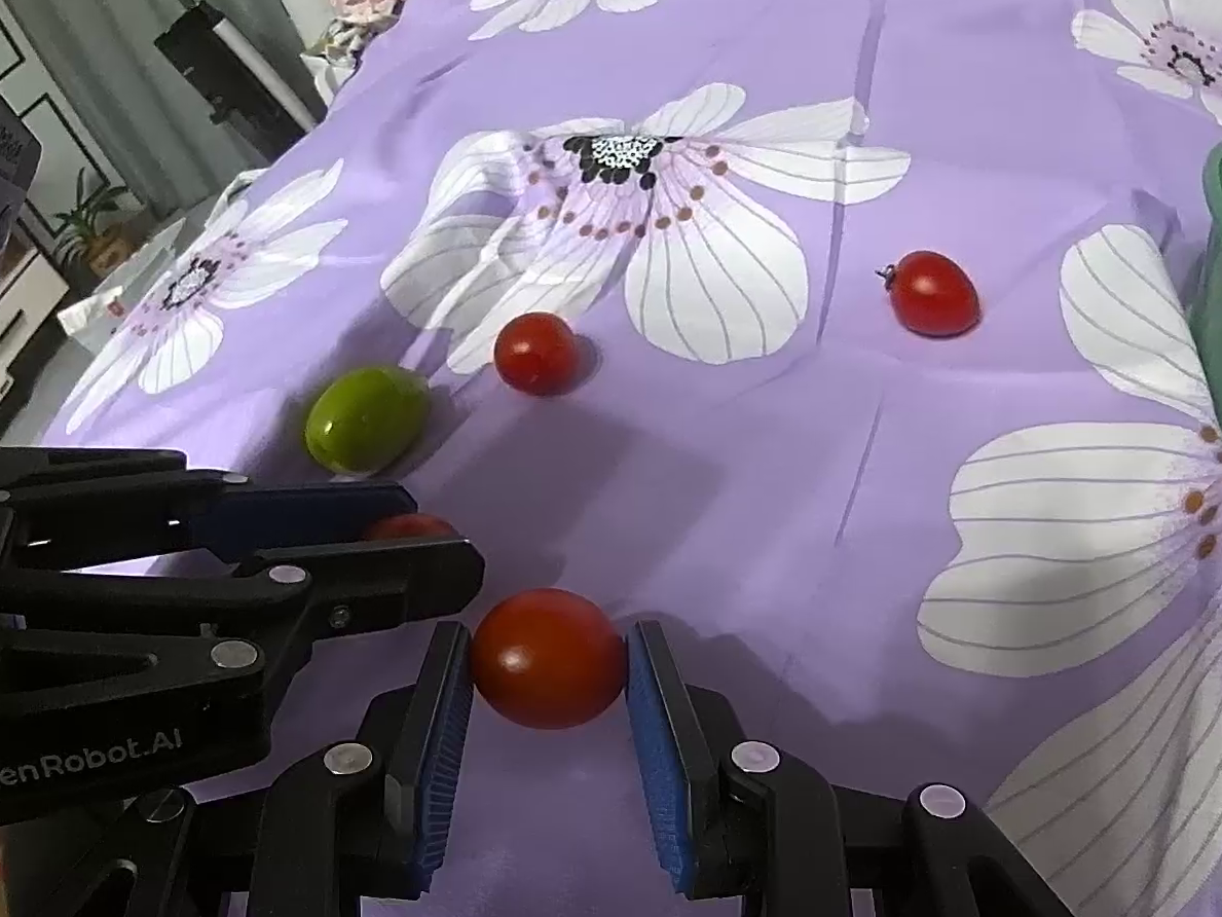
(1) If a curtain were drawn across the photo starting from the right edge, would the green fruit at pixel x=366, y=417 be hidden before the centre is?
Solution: No
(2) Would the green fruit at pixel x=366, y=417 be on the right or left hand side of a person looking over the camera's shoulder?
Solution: Left
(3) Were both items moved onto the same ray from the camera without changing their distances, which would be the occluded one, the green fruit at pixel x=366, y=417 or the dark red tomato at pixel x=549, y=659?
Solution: The green fruit
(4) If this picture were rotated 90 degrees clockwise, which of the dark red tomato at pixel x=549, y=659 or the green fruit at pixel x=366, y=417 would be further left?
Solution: The dark red tomato
